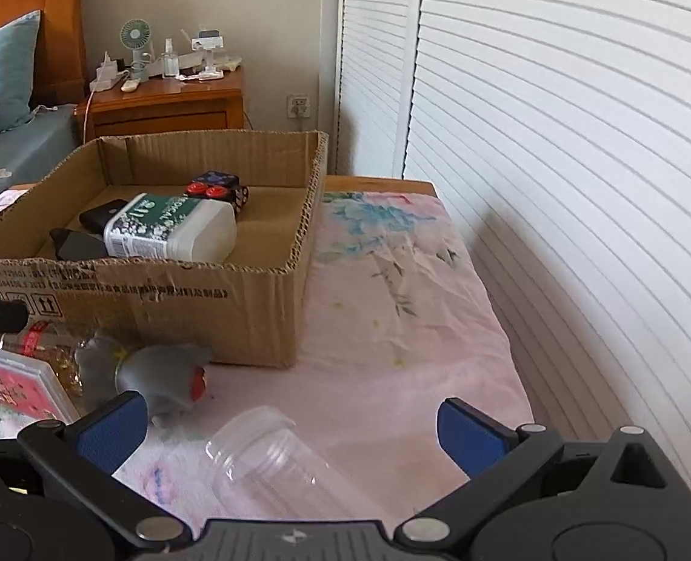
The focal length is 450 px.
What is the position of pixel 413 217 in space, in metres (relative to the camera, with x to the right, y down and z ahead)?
(0.068, -0.063, 0.444)

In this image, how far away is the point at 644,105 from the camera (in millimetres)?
289

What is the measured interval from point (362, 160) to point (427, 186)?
2.650ft

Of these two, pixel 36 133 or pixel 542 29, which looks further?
pixel 36 133

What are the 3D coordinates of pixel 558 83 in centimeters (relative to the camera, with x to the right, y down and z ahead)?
(22.2, -19.9, 39.3)

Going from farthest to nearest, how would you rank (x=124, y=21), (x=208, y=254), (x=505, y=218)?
(x=124, y=21)
(x=505, y=218)
(x=208, y=254)

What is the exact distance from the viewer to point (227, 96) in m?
1.109

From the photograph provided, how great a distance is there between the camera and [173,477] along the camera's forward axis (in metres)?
0.212

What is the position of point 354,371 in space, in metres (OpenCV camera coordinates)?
(0.006, 0.057, 0.283)

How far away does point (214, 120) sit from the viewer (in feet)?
3.750

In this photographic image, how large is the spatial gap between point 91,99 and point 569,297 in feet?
3.993

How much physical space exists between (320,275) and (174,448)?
18.3 centimetres

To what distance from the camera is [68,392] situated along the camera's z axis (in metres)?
0.221

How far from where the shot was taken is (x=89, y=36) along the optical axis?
117.7 cm

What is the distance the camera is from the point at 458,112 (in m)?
0.616

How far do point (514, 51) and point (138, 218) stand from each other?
0.443 m

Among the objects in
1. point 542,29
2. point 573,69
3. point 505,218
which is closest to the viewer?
point 573,69

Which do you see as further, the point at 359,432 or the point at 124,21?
the point at 124,21

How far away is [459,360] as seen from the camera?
28.9 cm

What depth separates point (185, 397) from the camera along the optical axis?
21.8cm

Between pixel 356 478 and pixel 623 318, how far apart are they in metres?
0.279

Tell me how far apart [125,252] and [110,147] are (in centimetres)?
20.4

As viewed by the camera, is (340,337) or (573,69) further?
(573,69)
